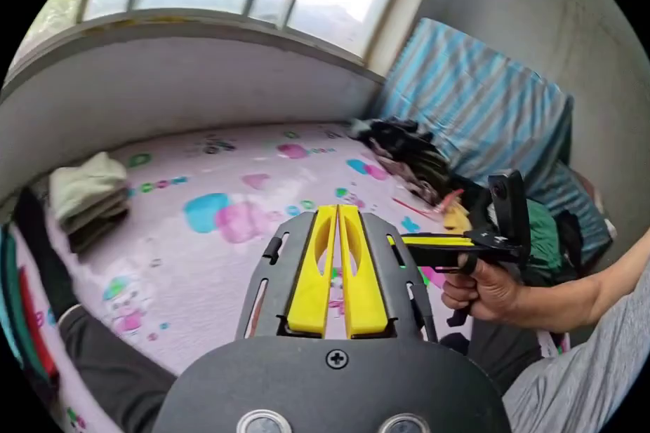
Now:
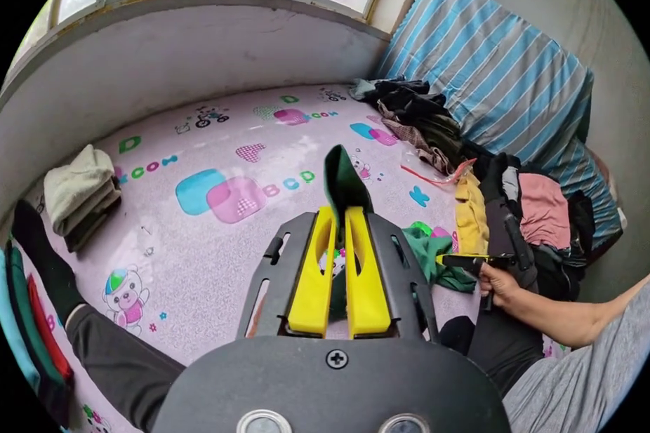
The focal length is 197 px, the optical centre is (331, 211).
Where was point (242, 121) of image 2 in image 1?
[248, 151]
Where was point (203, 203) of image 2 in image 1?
[209, 222]
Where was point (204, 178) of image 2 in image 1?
[211, 200]
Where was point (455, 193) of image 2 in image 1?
[444, 222]
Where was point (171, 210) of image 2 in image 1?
[178, 227]
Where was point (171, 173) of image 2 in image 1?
[179, 192]
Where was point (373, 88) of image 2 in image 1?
[367, 127]
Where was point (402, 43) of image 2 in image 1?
[395, 85]
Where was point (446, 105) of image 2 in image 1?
[434, 142]
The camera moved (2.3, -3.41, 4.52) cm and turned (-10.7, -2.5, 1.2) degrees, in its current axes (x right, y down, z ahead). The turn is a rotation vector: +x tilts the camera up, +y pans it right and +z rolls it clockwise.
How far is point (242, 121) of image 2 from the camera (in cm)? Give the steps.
Match in image 1: (248, 151)
Lens distortion: too large to triangulate
Depth ≈ 74.5 cm
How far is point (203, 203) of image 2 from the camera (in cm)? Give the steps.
Match in image 1: (209, 222)
Lens distortion: too large to triangulate
Depth ≈ 48.2 cm
